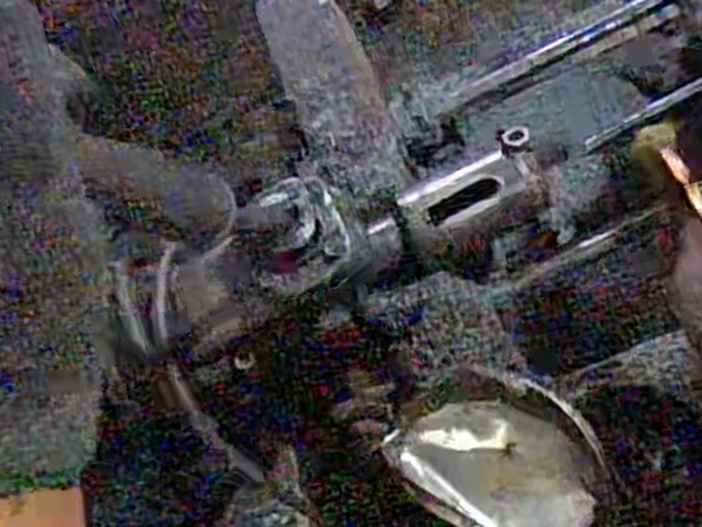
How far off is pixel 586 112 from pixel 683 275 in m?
0.13

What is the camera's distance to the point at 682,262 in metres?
0.60

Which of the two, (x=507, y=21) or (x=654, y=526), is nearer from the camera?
(x=654, y=526)

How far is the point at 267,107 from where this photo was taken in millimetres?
624

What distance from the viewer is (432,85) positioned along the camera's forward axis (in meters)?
0.65

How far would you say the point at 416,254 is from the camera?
23.73 inches

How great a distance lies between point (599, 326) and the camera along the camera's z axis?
61.1 cm

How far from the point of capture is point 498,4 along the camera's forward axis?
64.6cm

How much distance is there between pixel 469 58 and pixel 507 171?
4.30 inches

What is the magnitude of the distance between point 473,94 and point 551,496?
0.29 m

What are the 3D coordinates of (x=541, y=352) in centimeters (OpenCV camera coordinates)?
(13.0, 6.1, 61.1)

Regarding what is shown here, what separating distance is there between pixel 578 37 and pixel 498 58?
0.06 meters

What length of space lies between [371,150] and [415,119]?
0.04 meters

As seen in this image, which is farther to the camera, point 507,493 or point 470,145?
point 470,145

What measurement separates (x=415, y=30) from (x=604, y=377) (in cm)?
27.8

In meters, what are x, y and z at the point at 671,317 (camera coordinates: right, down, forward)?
(0.215, 0.036, 0.603)

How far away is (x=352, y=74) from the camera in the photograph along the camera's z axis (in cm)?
64.4

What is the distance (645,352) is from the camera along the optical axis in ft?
1.99

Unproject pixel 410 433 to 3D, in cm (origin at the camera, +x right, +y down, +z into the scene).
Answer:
(4.1, 11.5, 60.9)

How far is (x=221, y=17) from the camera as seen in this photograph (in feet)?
2.00
